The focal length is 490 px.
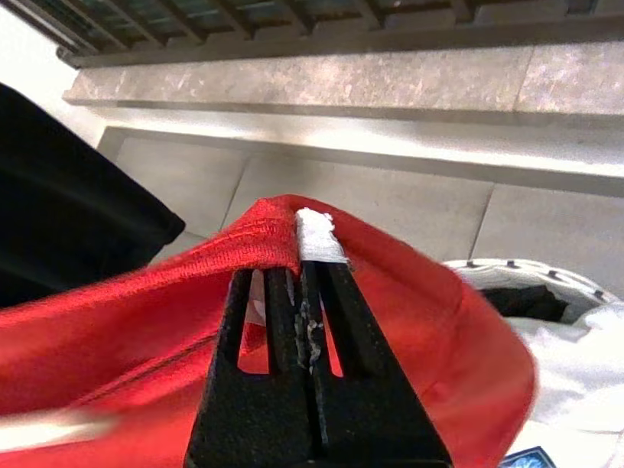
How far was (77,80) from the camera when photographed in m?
1.390

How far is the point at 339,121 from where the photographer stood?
87.3 cm

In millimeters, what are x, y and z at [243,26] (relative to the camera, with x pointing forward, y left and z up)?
(907, 129, 385)

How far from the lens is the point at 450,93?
0.688 metres

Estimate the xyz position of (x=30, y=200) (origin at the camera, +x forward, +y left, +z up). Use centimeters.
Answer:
(43.9, 27.0, 3.2)

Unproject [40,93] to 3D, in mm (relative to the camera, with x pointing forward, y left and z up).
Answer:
(1325, 780, 406)

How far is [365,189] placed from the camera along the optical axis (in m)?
1.032

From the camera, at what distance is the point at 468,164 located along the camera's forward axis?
871mm

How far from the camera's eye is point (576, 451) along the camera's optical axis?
454mm

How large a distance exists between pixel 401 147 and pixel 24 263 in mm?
656

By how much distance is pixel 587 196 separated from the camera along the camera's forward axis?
82.2 centimetres

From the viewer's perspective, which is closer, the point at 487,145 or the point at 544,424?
the point at 544,424

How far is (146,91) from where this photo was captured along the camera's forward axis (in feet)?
3.891

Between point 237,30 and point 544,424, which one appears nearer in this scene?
point 544,424

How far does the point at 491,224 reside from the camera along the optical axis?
2.920ft

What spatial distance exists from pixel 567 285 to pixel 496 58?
0.316 meters

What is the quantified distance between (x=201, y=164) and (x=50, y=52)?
0.546m

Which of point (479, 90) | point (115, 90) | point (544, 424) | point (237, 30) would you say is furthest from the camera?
point (115, 90)

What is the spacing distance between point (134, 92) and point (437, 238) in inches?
32.80

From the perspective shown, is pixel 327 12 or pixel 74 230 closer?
pixel 74 230

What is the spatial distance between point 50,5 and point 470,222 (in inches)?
43.00

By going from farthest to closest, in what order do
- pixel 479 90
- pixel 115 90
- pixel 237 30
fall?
pixel 115 90 → pixel 237 30 → pixel 479 90

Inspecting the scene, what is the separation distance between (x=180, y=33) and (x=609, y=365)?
958 millimetres
